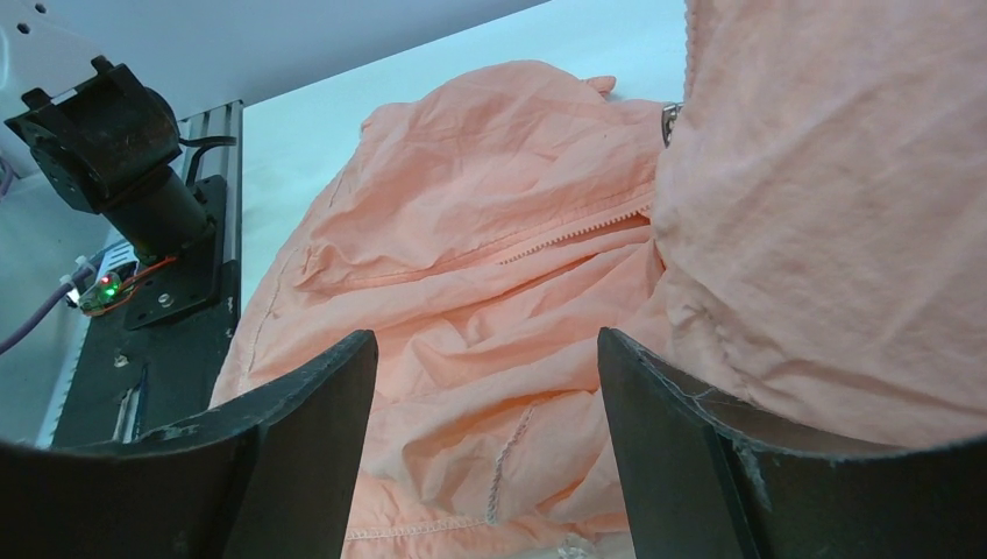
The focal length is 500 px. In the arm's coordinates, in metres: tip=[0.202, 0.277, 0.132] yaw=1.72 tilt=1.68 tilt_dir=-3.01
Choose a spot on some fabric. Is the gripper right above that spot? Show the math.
Fabric: pixel (470, 247)
Where the gripper would land: (525, 471)
Offset right in the image ≈ -0.029 m
Offset up in the image ≈ 0.152 m
Image right, in the arm's axes = (cos(yaw), sin(yaw)) = (cos(1.72), sin(1.72)) = (-0.149, 0.989)
Image up, in the arm's axes = (-sin(yaw), cos(yaw)) = (-0.989, -0.149)
Move = offset right × image right + offset up × image up = -0.029 × (-0.149, 0.989) + 0.152 × (-0.989, -0.149) = (-0.146, -0.051) m
New position = tip + move = (0.202, 0.277) + (-0.146, -0.051) = (0.056, 0.226) m
Length of the move = √((-0.146)² + (-0.051)²) = 0.155 m
Lined up (within 0.02 m)? 0.155 ≥ 0.02, so no
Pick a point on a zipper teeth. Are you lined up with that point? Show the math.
Zipper teeth: pixel (629, 214)
Where the gripper would land: (525, 471)
Offset right in the image ≈ 0.072 m
Offset up in the image ≈ 0.156 m
Image right, in the arm's axes = (cos(yaw), sin(yaw)) = (cos(1.72), sin(1.72)) = (-0.149, 0.989)
Image up, in the arm's axes = (-sin(yaw), cos(yaw)) = (-0.989, -0.149)
Move = offset right × image right + offset up × image up = 0.072 × (-0.149, 0.989) + 0.156 × (-0.989, -0.149) = (-0.165, 0.048) m
New position = tip + move = (0.202, 0.277) + (-0.165, 0.048) = (0.037, 0.325) m
Length of the move = √((-0.165)² + 0.048²) = 0.172 m
Lined up (within 0.02 m)? 0.172 ≥ 0.02, so no
